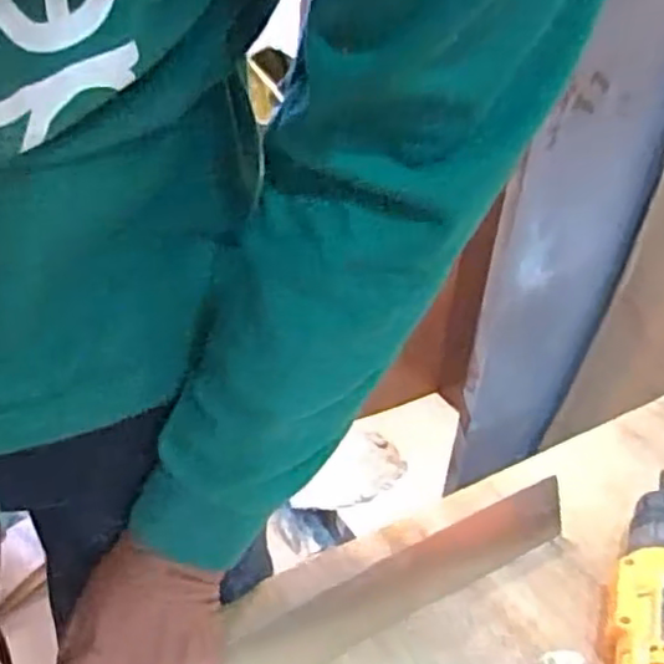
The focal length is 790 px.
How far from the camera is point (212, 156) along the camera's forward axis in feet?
1.259

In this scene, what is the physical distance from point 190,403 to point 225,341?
40mm

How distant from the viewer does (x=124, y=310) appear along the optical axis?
39.5 cm

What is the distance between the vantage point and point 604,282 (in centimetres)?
87.5

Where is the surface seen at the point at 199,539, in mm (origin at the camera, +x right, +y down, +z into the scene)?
(-69, 107, 398)

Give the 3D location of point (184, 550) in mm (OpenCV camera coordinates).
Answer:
(-78, 115, 403)

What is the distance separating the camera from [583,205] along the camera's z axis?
86.4cm

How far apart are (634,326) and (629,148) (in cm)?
18.5

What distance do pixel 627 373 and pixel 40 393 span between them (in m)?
0.667

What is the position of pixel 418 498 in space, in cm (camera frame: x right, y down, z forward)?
(13.9, 28.0, 131.9)

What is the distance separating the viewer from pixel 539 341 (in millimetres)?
900

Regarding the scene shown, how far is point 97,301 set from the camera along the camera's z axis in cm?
38.4

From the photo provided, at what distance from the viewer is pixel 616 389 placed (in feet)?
2.879

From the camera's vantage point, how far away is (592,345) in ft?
2.976

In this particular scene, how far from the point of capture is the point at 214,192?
392 millimetres
